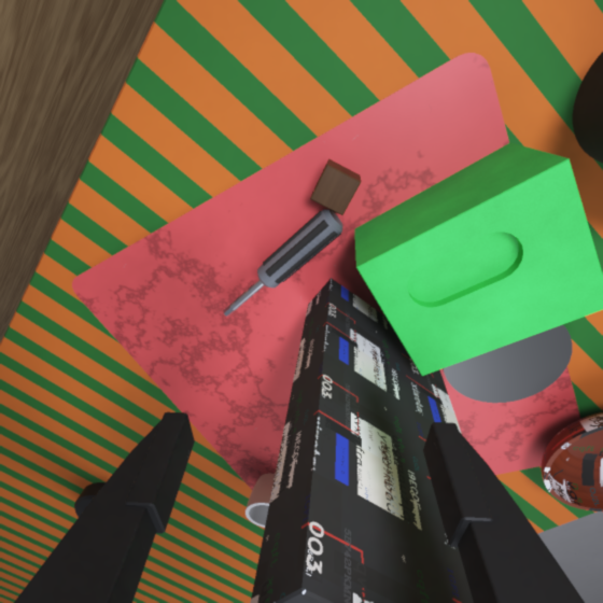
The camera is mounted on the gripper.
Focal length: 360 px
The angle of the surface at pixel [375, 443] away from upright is 0°.
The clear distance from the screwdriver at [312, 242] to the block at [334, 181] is 0.4 cm.
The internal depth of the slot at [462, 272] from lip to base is 0.6 cm.
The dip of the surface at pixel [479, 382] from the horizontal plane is 0°.
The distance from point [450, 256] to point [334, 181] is 8.6 cm.
